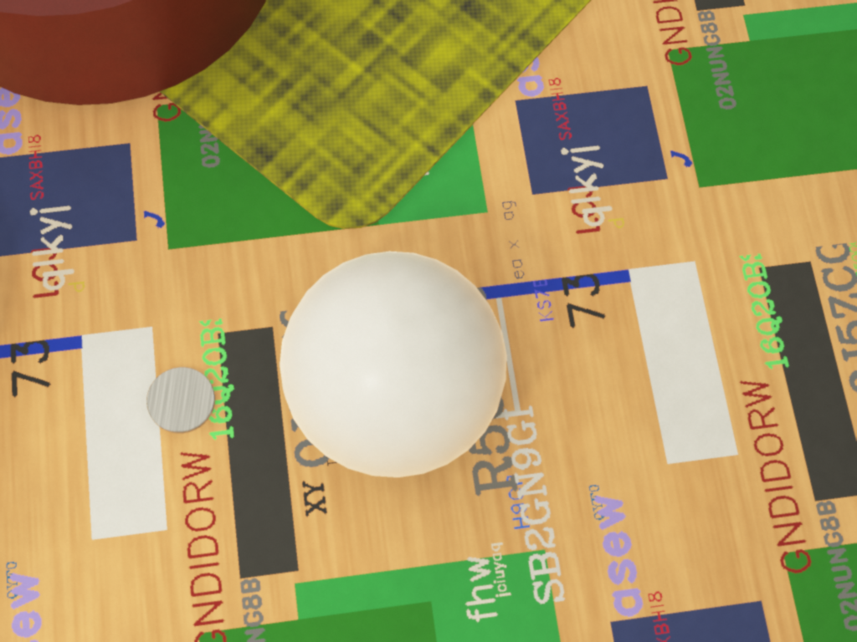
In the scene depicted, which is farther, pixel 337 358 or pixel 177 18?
pixel 177 18

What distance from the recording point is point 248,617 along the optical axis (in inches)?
13.71

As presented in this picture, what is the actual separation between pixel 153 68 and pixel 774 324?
19.4 cm

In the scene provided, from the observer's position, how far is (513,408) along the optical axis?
370mm

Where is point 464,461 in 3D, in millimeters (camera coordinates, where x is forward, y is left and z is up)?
(364, -10, -38)

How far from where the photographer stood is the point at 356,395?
315mm

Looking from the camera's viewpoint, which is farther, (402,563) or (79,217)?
(79,217)

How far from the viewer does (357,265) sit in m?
0.33

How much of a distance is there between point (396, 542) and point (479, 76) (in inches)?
5.69

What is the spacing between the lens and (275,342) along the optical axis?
1.229ft

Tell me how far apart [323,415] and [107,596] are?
0.08 metres

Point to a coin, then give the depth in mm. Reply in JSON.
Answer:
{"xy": [181, 399], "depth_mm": 366}

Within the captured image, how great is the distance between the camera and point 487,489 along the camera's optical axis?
0.36 metres

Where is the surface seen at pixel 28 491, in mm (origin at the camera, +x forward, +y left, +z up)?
(358, 108, -46)

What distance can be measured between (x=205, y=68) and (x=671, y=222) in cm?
14.7

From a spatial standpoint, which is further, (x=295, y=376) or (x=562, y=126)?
(x=562, y=126)

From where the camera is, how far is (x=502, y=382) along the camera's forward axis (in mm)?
335

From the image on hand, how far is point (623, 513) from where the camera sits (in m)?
0.36
